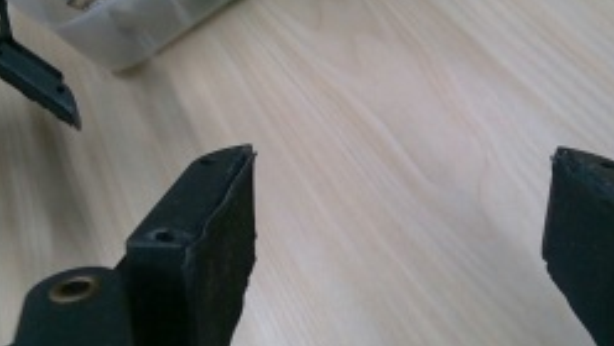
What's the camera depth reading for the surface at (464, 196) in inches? 8.5
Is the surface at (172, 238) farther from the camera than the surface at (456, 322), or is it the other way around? surface at (456, 322)
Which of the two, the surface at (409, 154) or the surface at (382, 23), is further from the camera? surface at (382, 23)
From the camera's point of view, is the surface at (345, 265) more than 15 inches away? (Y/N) N.
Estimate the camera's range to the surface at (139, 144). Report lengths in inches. 11.5
